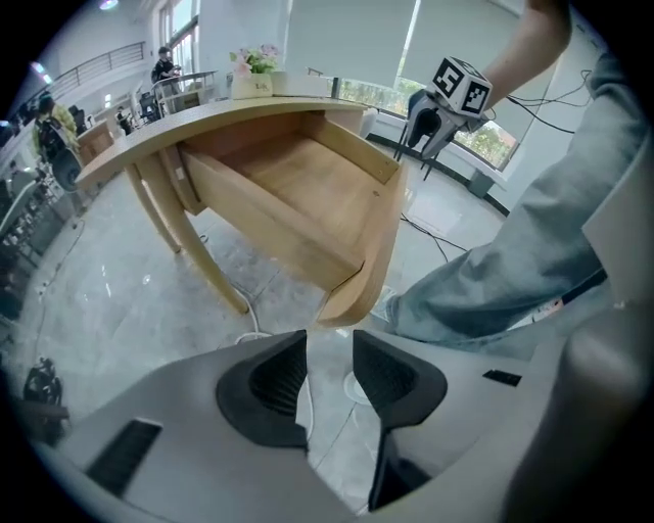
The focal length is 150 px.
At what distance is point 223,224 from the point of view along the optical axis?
612 millimetres

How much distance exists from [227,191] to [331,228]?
154 millimetres

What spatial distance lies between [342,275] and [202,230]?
72.1 centimetres

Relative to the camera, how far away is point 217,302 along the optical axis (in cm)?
43.0

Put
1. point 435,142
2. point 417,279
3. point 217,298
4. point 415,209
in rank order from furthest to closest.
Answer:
1. point 415,209
2. point 417,279
3. point 217,298
4. point 435,142

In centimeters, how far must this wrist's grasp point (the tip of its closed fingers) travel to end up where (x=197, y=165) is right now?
23.6

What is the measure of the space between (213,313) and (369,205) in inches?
21.32

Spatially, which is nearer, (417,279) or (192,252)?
(192,252)

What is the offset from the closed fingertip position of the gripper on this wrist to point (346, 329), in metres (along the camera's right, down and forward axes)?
(0.054, 0.168, 0.335)

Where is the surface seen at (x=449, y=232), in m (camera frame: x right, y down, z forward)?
(0.784, -0.159, 0.833)

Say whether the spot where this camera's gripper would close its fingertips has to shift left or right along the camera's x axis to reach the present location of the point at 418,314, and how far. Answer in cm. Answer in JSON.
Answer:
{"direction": "right", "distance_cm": 22.2}

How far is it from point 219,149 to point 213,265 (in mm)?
222

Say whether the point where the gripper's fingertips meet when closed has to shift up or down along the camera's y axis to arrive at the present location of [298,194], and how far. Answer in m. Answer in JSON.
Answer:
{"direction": "up", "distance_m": 0.159}

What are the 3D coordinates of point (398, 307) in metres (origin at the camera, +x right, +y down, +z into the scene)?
(0.191, 0.136, 0.381)

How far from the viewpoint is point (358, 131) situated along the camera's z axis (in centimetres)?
61.2

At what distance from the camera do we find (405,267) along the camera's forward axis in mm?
614

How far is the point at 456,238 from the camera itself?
2.670 feet

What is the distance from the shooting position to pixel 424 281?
0.366 m

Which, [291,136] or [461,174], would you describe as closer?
[291,136]

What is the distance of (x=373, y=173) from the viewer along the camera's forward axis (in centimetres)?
36.9

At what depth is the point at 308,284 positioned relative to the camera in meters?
0.515

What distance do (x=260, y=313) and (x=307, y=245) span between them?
0.382 meters

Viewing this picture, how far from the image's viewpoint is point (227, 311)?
422mm

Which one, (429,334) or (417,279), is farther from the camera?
(417,279)

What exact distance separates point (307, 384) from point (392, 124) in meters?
2.495

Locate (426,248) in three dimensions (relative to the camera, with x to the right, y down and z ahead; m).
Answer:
(0.507, -0.043, 0.705)

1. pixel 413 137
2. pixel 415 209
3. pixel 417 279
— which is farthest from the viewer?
pixel 415 209
